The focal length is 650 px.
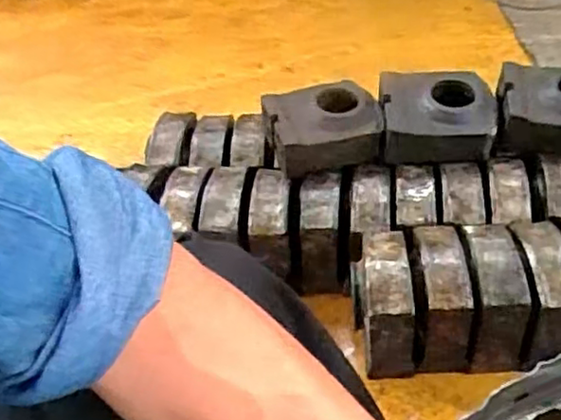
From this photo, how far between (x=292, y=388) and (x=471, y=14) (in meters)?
1.741

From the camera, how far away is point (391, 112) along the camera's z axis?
3.546ft

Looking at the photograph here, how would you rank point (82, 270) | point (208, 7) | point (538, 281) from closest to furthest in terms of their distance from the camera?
1. point (82, 270)
2. point (538, 281)
3. point (208, 7)

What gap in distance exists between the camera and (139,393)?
0.347 meters

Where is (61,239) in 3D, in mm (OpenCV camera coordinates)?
(-101, 14, 302)

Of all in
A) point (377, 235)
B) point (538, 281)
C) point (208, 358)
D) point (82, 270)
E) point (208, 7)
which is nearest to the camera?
point (82, 270)

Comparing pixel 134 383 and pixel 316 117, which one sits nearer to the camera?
pixel 134 383

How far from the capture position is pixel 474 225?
0.997 meters

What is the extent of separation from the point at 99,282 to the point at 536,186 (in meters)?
0.871

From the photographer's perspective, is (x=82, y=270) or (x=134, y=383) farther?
(x=134, y=383)

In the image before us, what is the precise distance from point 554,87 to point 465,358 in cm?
47.4

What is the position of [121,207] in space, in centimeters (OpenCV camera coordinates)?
(-8.0, -0.1, 32.9)

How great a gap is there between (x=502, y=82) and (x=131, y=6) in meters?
1.403

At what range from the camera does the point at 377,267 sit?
3.077 ft

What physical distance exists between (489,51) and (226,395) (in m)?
1.584

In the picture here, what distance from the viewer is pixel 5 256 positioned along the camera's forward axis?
27.9 centimetres

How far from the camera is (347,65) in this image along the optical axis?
173.6 centimetres

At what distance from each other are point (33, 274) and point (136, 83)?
5.145 ft

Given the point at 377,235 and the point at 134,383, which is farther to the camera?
the point at 377,235

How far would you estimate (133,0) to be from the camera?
2.125 m

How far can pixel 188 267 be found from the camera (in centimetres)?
36.4

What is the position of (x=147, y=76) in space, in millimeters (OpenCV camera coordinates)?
(-363, -366, 1779)

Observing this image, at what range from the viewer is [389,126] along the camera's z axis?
42.18 inches
